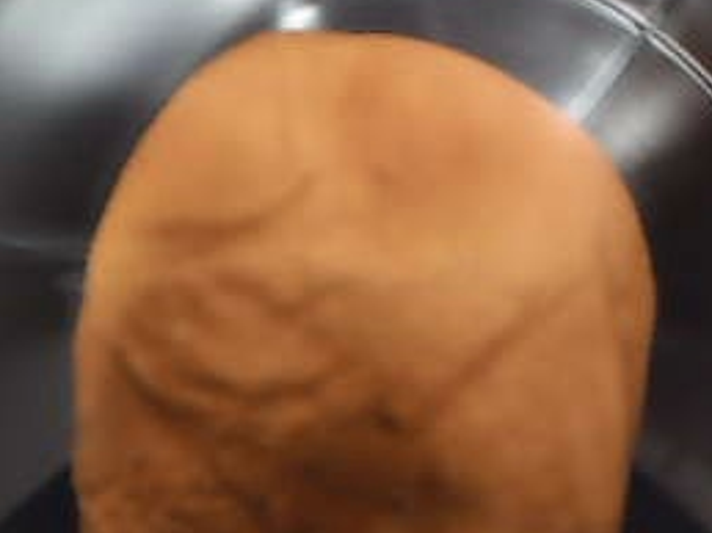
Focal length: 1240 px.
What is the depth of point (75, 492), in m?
0.109
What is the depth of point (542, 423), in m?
0.089
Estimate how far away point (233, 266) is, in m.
0.093
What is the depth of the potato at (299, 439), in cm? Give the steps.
Real size ≈ 4.3 cm
Edges: (75, 439), (636, 439)
Size in the image = 636 − 75 = 561 px
Distance = focal length × real size / size in the image = 1240 × 4.3 / 561 = 9.5 cm
